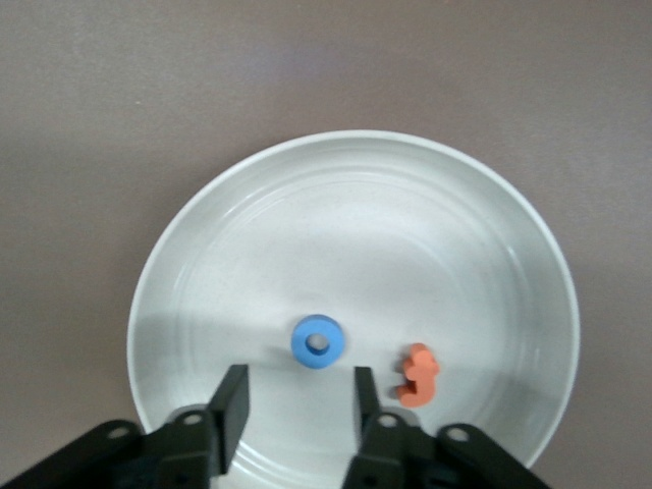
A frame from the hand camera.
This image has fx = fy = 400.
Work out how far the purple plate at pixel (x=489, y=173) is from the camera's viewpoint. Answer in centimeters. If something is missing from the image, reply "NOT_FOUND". NOT_FOUND
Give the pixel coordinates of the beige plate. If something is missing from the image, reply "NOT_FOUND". (x=489, y=235)
